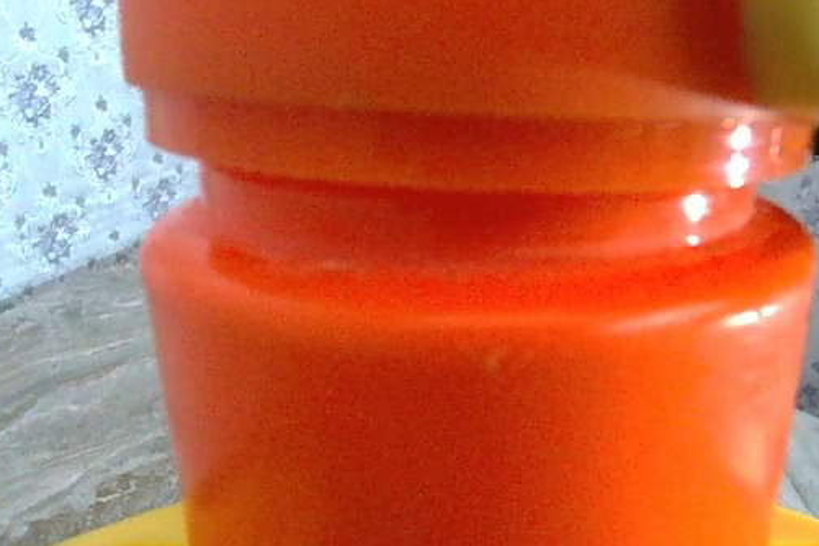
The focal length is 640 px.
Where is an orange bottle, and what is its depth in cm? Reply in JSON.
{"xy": [479, 293], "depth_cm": 4.7}
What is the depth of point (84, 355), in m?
0.49
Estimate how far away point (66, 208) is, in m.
0.56
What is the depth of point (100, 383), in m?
0.47
